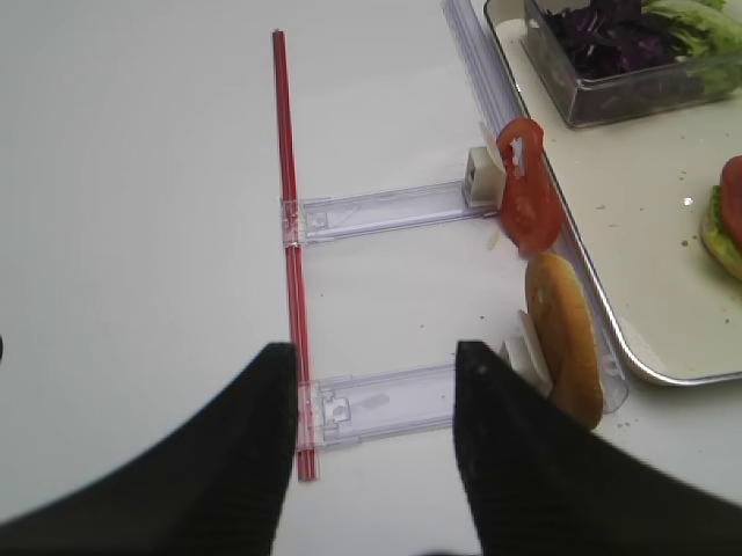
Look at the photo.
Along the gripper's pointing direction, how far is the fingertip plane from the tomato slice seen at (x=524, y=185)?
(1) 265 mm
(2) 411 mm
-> 1
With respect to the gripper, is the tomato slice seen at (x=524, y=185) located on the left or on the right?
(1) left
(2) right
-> 2
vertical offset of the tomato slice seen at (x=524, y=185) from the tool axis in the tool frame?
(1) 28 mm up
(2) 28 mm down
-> 2
